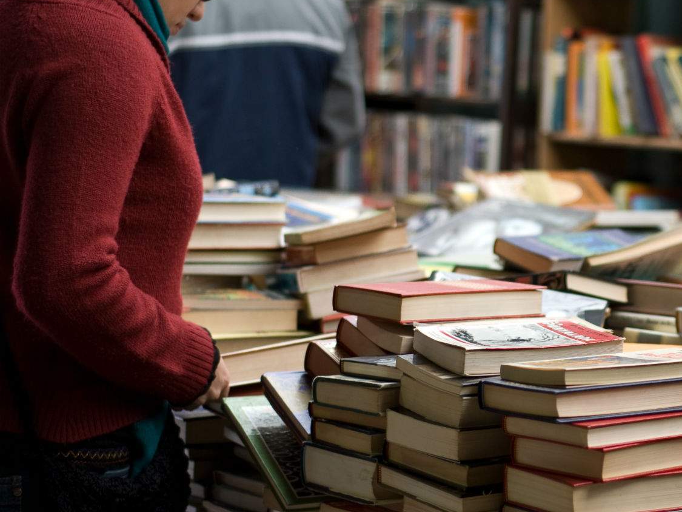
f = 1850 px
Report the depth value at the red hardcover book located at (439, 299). 173.9 centimetres
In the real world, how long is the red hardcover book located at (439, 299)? 19.7 centimetres
